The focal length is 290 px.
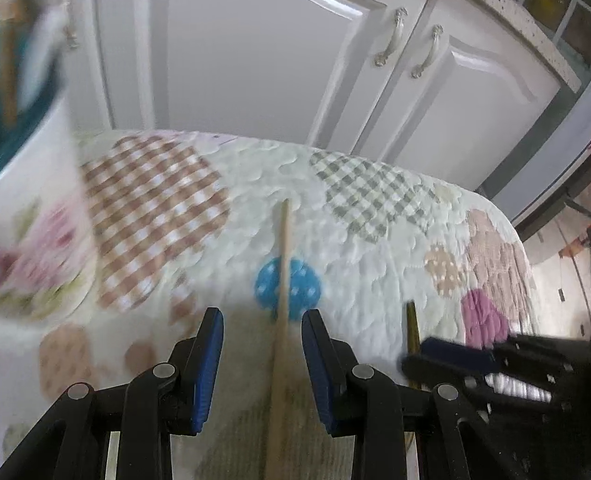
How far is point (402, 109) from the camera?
461 mm

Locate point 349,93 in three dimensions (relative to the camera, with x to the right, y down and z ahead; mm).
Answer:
(92, -237, 425)

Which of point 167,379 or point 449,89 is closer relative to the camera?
point 167,379

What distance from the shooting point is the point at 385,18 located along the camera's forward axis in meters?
0.304

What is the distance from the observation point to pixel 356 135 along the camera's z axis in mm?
508

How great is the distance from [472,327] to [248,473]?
0.198 meters

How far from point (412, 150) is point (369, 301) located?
1.583 ft

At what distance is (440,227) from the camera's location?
9.63 inches

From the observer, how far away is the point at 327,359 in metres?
0.086

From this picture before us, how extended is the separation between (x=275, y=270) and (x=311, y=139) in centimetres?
38.5

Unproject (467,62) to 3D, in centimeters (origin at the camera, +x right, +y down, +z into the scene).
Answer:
(30.8, -30.5, 36.5)

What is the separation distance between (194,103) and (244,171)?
10.52 inches

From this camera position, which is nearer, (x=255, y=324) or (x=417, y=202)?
(x=255, y=324)

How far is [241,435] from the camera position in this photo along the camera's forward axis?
124 mm

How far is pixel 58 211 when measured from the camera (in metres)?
0.087

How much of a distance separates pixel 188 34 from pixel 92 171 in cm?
24.8

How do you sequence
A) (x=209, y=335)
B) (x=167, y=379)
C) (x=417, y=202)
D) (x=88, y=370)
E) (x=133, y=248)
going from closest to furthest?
(x=167, y=379), (x=209, y=335), (x=88, y=370), (x=133, y=248), (x=417, y=202)

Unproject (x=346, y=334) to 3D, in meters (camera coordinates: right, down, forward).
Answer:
(0.032, 0.058, 0.171)

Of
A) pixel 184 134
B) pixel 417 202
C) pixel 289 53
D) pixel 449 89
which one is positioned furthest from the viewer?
pixel 449 89

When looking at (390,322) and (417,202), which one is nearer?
(390,322)

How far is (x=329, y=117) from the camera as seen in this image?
465 mm

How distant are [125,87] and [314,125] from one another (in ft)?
1.042

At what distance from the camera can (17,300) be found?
7.9 centimetres
